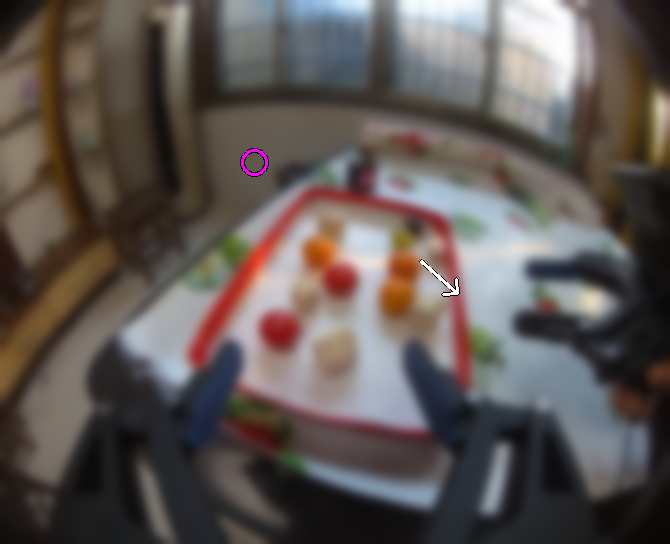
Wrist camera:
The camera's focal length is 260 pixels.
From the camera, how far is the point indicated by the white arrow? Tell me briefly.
It's roughly 22.9 centimeters from the lens.
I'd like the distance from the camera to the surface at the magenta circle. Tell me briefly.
Close to 170.6 centimeters.
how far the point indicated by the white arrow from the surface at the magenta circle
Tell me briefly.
It's about 180.8 centimeters.
